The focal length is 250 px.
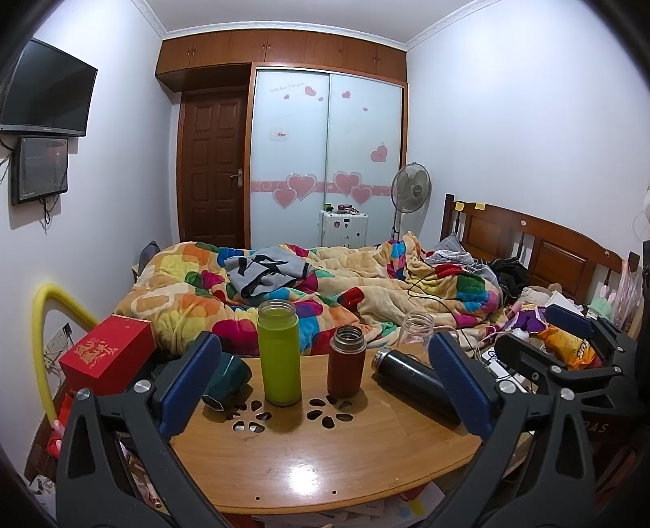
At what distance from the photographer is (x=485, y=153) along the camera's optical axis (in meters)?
1.313

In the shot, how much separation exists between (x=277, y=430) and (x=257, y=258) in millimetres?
801

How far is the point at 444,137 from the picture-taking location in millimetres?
1711

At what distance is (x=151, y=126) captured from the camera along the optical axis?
68.78 inches

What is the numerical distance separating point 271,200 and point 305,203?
323mm

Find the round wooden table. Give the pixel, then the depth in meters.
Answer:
(325, 459), 0.274 meters

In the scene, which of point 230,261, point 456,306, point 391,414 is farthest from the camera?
point 230,261

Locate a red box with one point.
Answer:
(108, 354)

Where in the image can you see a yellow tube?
(38,325)

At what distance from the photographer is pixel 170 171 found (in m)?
2.407

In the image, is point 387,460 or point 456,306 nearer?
point 387,460

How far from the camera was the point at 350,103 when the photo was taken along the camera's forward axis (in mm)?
2068

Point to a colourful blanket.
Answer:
[325, 293]

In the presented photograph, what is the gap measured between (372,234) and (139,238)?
7.535 feet

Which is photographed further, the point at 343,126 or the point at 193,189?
the point at 193,189

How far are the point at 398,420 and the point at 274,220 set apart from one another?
218.7 cm

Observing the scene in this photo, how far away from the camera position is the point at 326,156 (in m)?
2.221

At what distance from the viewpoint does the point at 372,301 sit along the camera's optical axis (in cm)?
83.2

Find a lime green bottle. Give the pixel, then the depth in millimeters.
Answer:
(279, 352), 340 millimeters

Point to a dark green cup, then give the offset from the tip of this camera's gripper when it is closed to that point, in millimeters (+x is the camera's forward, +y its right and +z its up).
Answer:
(228, 380), offset (224, -159, -158)

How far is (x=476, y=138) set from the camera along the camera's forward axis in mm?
1365

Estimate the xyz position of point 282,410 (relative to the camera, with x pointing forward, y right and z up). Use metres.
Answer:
(0.364, -0.072, -0.250)

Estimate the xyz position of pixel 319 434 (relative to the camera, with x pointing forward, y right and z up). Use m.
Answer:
(0.320, -0.010, -0.266)
